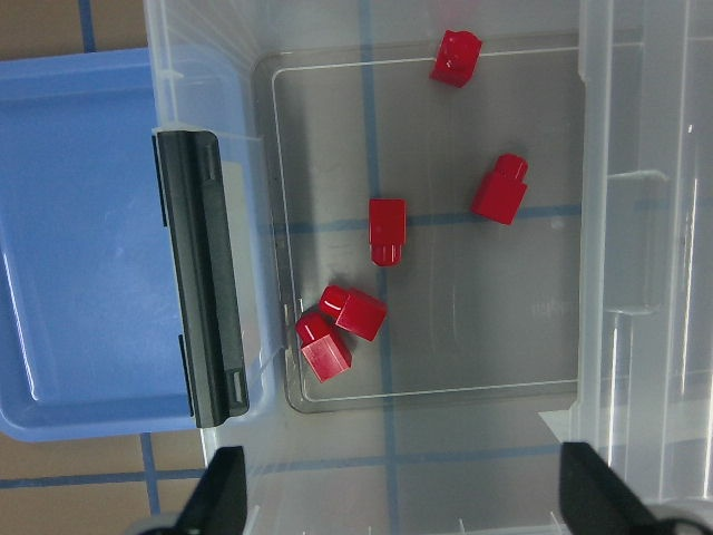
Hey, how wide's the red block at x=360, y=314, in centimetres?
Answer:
3.4 cm
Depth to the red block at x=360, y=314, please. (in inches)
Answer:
17.3 in
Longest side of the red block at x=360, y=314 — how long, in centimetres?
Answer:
5.7 cm
